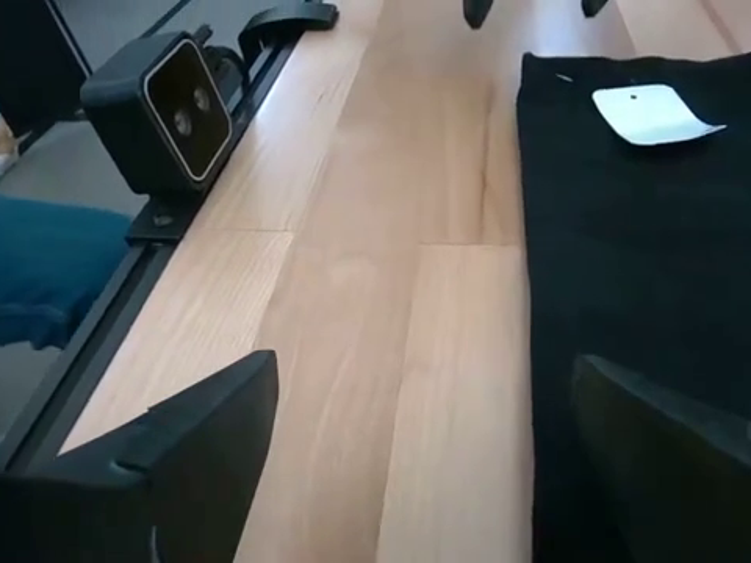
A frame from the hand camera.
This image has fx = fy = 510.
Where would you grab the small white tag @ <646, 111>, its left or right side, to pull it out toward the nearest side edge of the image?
right
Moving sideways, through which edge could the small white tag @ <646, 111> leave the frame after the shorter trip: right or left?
right
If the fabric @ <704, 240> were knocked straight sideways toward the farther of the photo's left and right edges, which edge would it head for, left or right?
left
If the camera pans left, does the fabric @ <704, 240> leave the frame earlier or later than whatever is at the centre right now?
earlier
